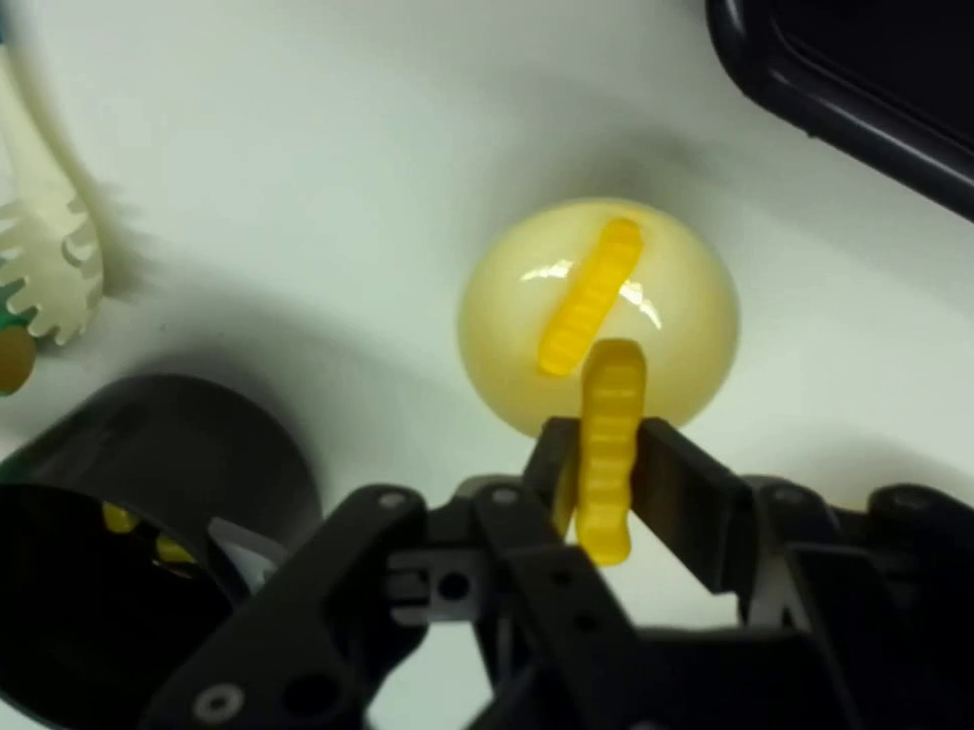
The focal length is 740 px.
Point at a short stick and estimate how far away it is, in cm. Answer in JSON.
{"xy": [610, 445], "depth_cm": 15.7}
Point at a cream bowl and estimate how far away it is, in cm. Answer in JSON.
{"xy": [510, 314], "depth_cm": 24.3}
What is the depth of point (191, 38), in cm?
22.9
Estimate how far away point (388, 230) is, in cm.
25.0
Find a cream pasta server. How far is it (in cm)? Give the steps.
Pixel: (48, 252)
Opposite edges: (10, 57), (61, 345)
Size in the image = √((61 − 10)² + (345 − 57)²) = 292 px
Actual size ≈ 9.7 cm
Depth = focal length × actual size / size in the image = 740 × 9.7 / 292 = 24.6 cm
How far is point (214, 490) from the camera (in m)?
0.242
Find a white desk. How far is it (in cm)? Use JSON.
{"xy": [268, 153], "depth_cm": 24.3}
